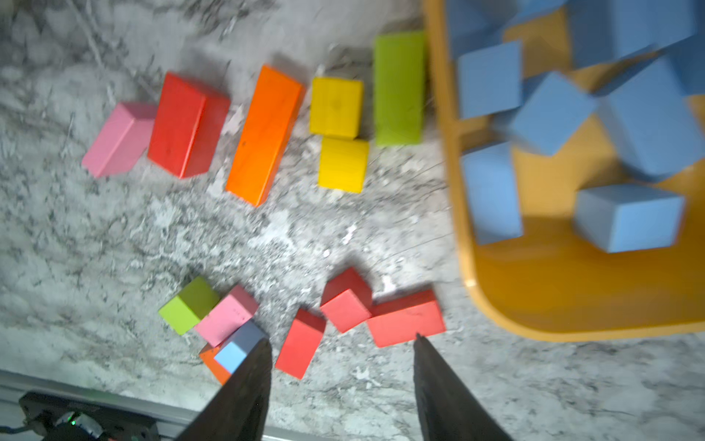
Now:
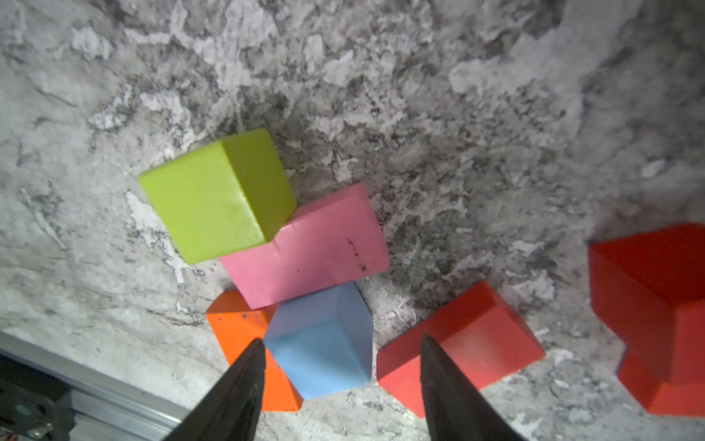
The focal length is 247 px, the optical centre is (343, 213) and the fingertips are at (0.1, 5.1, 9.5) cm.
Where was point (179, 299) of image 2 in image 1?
[191, 352]
